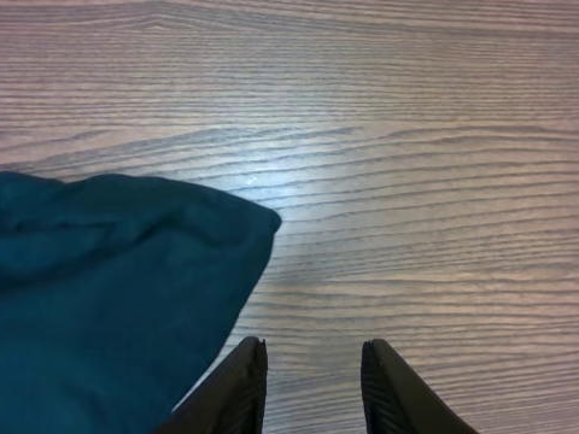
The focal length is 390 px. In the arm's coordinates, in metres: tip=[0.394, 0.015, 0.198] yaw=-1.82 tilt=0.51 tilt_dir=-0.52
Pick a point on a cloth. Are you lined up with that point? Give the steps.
Cloth: at (97, 270)
Going straight down, the gripper lands at: (274, 276)
Error right in the image ≈ -0.127 m
Error up in the image ≈ 0.006 m
Image right, in the arm's axes = (cos(yaw), sin(yaw)) = (cos(-1.82), sin(-1.82)) = (-0.247, -0.969)
Image up, in the arm's axes = (-sin(yaw), cos(yaw)) = (0.969, -0.247)
Move = error right × image right + error up × image up = -0.127 × (-0.247, -0.969) + 0.006 × (0.969, -0.247) = (0.037, 0.122) m
Goal = tip + move = (0.394, 0.015) + (0.037, 0.122) = (0.431, 0.137) m
Distance to move = √(0.037² + 0.122²) = 0.127 m
Lined up (within 0.02 m)? 0.127 ≥ 0.02, so no
